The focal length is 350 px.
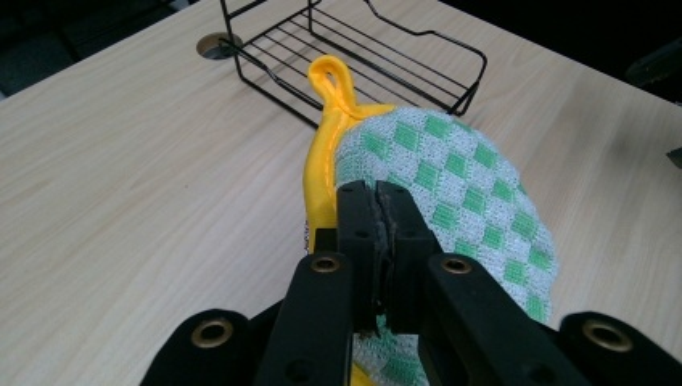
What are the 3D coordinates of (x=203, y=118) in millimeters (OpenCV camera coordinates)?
(-127, -69, 320)

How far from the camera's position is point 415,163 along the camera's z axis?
0.473 feet

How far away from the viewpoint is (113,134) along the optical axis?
0.999 feet

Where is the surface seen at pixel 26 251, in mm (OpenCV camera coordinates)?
(-221, 41, 243)

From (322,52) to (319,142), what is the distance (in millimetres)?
269

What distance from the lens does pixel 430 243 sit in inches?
3.19

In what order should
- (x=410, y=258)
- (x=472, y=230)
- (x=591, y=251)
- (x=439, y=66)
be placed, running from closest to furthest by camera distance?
(x=410, y=258)
(x=472, y=230)
(x=591, y=251)
(x=439, y=66)

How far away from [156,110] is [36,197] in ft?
0.383

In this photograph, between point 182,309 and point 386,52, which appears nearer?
point 182,309

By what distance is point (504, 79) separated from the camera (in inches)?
14.78

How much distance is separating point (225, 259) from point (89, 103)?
0.214 metres

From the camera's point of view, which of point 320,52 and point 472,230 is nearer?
point 472,230

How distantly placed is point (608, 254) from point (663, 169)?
124mm

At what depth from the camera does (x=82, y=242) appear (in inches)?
9.82

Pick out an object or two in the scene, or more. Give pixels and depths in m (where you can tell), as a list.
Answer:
- wire rack (354, 49)
- pot holder (451, 180): 0.148 m

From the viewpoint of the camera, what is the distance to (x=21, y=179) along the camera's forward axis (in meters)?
0.274

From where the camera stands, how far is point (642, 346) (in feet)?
0.181

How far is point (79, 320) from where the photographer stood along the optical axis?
0.221 metres
